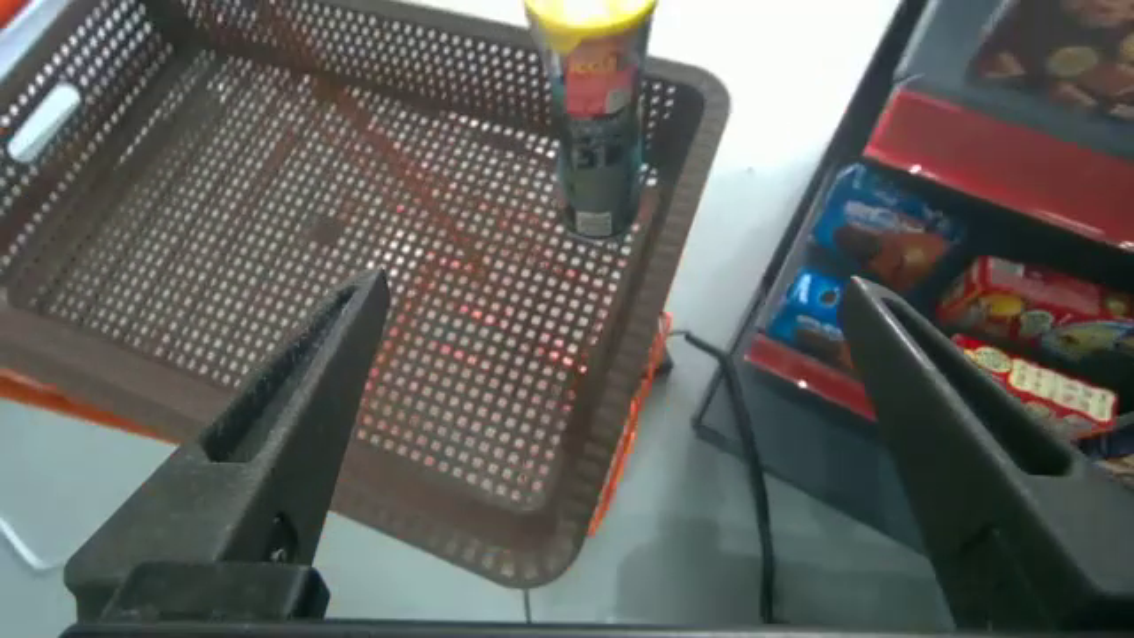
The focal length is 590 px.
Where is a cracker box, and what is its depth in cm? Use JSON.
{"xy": [1017, 302], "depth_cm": 60.9}
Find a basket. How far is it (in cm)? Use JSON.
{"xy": [302, 142], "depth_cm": 49.2}
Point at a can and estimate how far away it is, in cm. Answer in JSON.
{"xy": [592, 32], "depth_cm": 25.7}
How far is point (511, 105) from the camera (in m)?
0.47
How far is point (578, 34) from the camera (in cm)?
25.8
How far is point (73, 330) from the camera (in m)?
0.43
